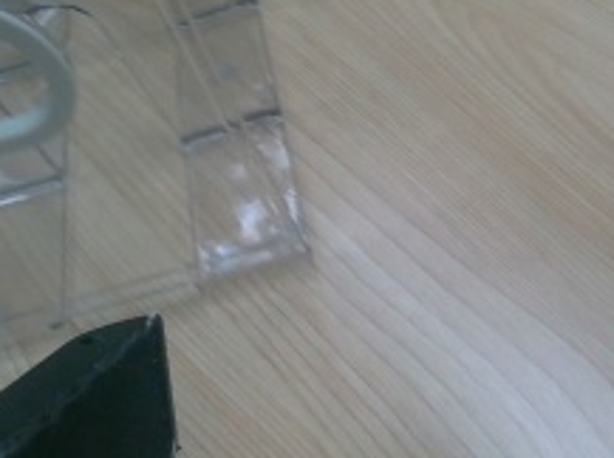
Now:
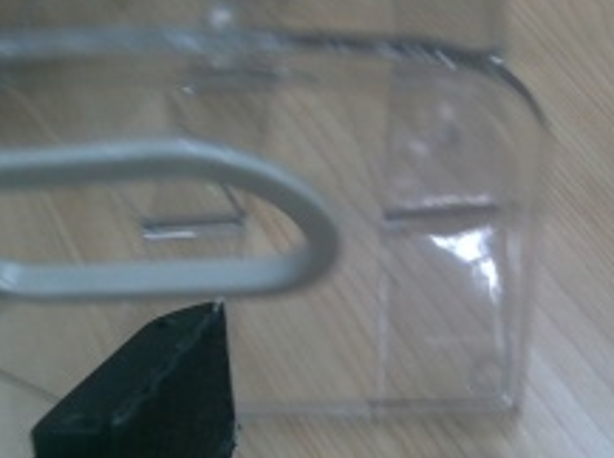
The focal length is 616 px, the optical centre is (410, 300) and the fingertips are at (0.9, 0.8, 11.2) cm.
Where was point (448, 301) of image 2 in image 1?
[242, 191]
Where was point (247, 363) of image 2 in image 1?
[85, 262]
